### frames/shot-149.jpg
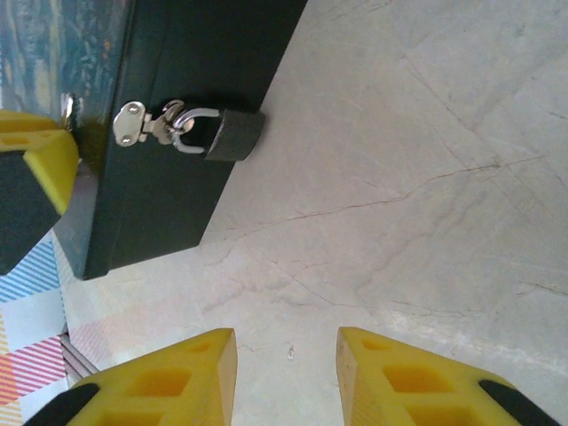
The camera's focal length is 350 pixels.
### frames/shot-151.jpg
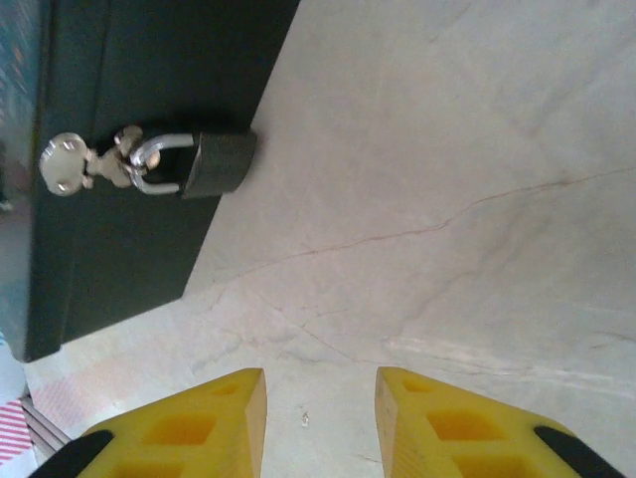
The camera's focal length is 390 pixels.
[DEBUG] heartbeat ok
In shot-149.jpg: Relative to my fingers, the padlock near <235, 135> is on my left.
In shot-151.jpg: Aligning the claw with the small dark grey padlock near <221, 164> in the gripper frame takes 1.6 inches to the left and 1.1 inches up.
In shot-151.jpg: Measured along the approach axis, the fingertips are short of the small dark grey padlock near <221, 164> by 3.7 inches.
